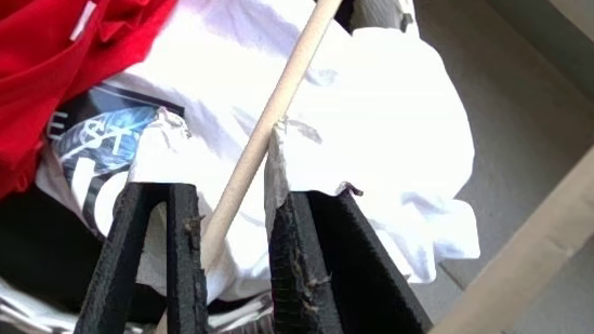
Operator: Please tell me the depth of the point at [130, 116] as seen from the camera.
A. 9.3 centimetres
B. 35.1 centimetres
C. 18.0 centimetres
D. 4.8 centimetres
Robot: B
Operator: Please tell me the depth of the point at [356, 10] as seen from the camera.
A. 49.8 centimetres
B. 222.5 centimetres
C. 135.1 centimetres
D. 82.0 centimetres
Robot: A
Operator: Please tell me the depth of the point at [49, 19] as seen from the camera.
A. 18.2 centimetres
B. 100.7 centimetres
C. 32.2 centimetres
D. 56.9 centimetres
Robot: C
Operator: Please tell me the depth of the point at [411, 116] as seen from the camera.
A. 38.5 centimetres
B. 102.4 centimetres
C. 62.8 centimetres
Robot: A
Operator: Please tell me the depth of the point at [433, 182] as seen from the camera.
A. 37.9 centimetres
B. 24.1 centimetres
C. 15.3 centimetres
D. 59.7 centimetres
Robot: A
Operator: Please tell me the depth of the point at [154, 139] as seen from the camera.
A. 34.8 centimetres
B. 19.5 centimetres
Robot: A
